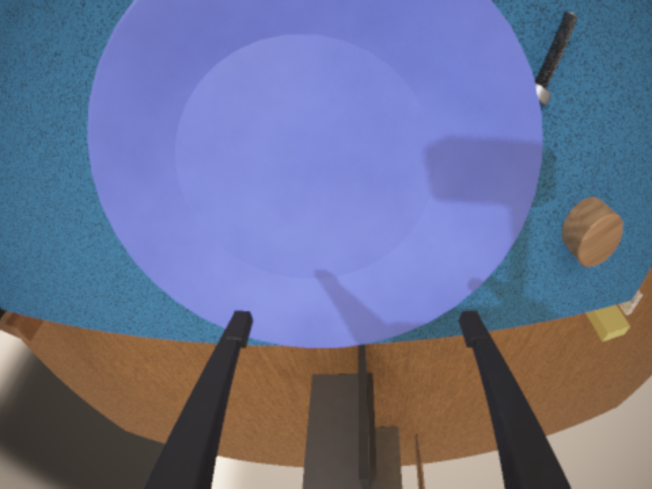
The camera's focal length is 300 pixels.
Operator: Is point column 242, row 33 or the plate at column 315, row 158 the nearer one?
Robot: Point column 242, row 33.
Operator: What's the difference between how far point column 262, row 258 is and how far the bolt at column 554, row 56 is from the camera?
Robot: Roughly 9.4 cm.
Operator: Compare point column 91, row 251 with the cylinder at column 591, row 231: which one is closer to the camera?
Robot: The cylinder at column 591, row 231.
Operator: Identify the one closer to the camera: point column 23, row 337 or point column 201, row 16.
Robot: Point column 201, row 16.
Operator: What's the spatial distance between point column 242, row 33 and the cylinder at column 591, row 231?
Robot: Roughly 22.3 cm.
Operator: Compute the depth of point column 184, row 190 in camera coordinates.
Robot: Roughly 16.0 cm.
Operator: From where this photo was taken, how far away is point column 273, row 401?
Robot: Roughly 191.7 cm.
